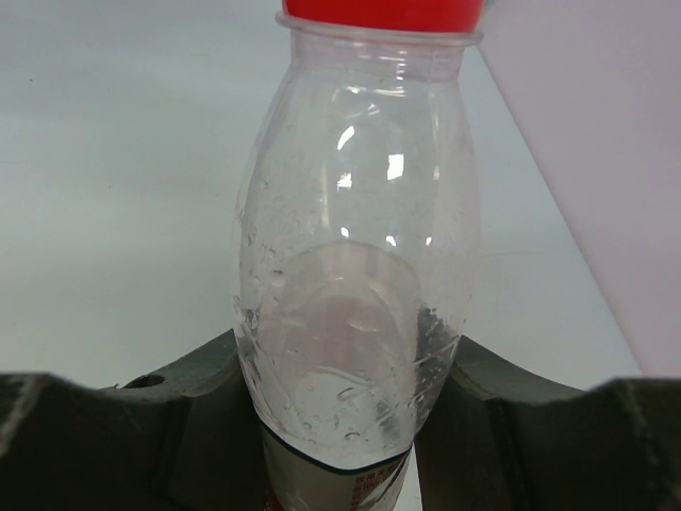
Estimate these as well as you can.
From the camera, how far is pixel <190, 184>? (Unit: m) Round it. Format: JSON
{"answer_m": 0.33}

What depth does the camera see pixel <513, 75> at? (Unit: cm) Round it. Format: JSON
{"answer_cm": 69}

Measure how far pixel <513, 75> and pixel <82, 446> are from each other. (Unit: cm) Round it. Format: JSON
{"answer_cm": 79}

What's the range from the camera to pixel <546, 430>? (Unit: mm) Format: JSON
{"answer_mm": 47}

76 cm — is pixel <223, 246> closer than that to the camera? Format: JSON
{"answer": true}

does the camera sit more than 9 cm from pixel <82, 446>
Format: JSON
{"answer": false}

